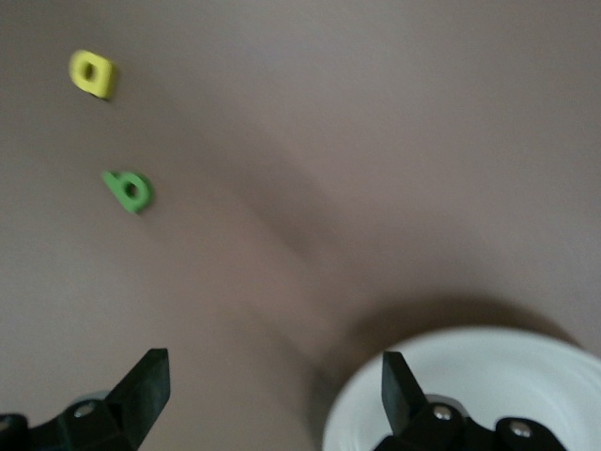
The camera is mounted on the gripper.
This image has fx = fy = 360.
Measure the gap from the fingertips to the plate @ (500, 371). (Unit: cm)
That's about 14.8 cm.
